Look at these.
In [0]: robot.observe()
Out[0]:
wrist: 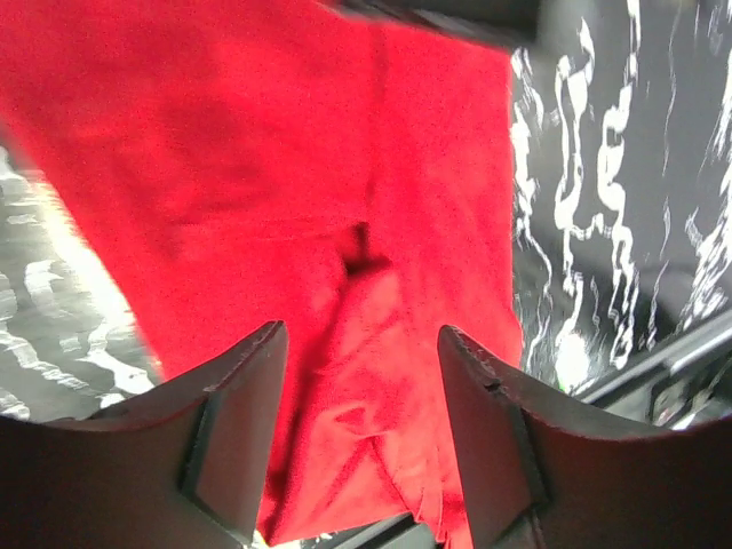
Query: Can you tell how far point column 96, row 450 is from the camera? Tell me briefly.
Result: Estimated at 4.6 cm.
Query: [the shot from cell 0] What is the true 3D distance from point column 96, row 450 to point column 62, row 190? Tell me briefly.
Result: Best guess: 17.5 cm.
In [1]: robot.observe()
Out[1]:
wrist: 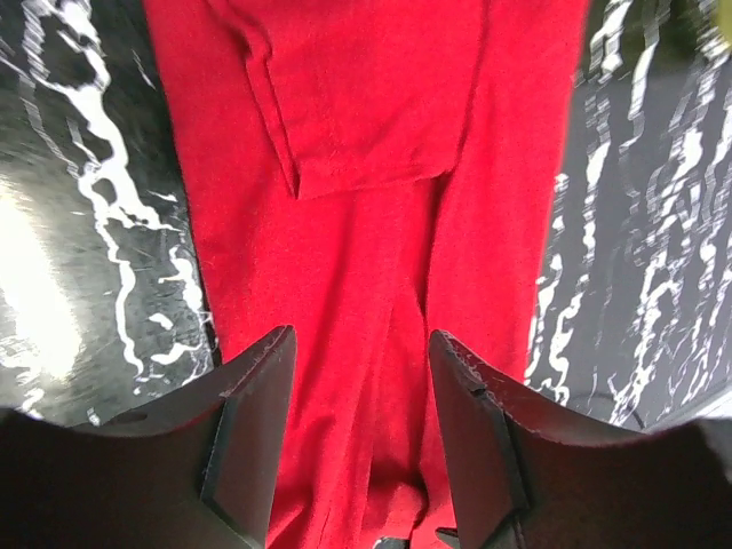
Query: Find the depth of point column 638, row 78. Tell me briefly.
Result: Roughly 32.4 cm from the viewpoint.
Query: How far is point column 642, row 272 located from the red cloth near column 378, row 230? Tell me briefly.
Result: Somewhere around 31.2 cm.
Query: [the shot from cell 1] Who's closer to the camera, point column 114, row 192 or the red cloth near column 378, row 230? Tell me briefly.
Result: point column 114, row 192
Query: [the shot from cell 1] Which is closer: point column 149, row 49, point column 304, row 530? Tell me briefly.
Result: Point column 149, row 49, by the look of it.
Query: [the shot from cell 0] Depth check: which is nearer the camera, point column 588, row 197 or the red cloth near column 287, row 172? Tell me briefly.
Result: The red cloth near column 287, row 172, it seems.
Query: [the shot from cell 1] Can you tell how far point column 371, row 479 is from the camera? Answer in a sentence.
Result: It's 32.1 cm away.
